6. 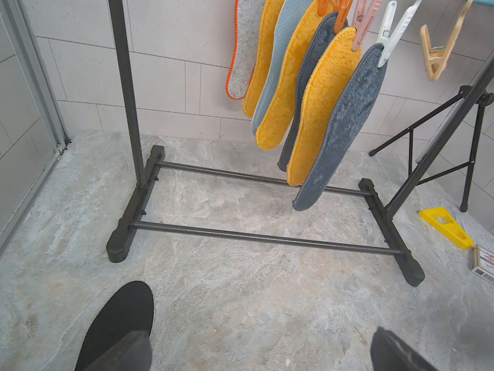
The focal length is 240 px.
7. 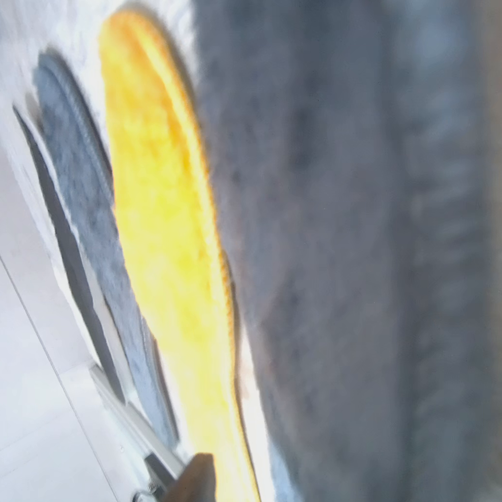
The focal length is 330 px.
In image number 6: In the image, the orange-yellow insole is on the right.
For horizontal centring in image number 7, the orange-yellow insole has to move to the right.
